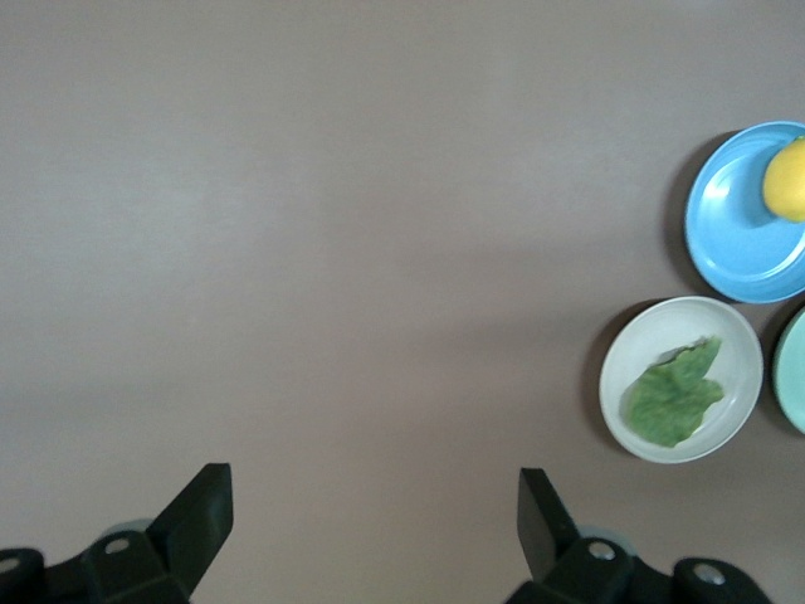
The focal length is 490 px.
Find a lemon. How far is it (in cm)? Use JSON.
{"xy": [784, 181], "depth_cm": 50.4}
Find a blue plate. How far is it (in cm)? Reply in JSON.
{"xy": [747, 252], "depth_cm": 55.9}
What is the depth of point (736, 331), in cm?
56.3
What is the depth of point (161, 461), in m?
0.535
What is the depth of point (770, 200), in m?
0.520
